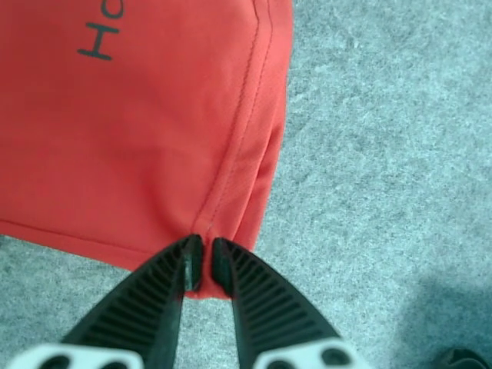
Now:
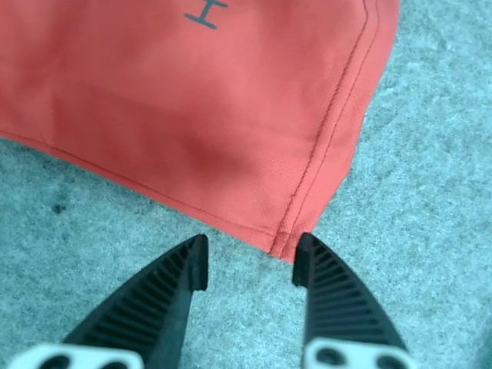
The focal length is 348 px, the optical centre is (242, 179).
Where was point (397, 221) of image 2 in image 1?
[315, 221]
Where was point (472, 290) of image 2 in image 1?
[389, 275]
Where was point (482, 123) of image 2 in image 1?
[393, 118]
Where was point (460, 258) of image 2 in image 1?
[377, 247]
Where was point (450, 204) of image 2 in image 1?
[366, 199]
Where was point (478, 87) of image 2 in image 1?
[388, 82]
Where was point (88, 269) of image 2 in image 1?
[33, 297]
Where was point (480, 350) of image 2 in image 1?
[399, 324]
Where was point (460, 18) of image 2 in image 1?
[368, 11]
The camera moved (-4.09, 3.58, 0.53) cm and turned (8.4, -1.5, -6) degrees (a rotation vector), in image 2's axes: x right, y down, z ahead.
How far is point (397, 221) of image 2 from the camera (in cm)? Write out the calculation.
In image 1: (315, 221)
Lens distortion: small
With the camera's turn undone = (315, 221) rotated by (-8.4, 1.5, 6) degrees = (319, 283)
Disparity in x = 319 - 397 = -78 px
Pixels from centre = 319 - 242 = 77 px
Depth = (focal length · move right - pixels from centre · move ahead) / disparity = (348 · (-4.09) - 77 · 0.53) / (-78) = (-1423.32 - 40.81) / (-78) = -1464.13 / (-78) = 18.8 cm
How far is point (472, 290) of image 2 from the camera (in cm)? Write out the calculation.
In image 1: (389, 275)
Lens distortion: small
With the camera's turn undone = (389, 275) rotated by (-8.4, 1.5, 6) degrees = (394, 351)
Disparity in x = 394 - 472 = -78 px
Pixels from centre = 394 - 242 = 152 px
Depth = (focal length · move right - pixels from centre · move ahead) / disparity = (348 · (-4.09) - 152 · 0.53) / (-78) = (-1423.32 - 80.56) / (-78) = -1503.88 / (-78) = 19.3 cm
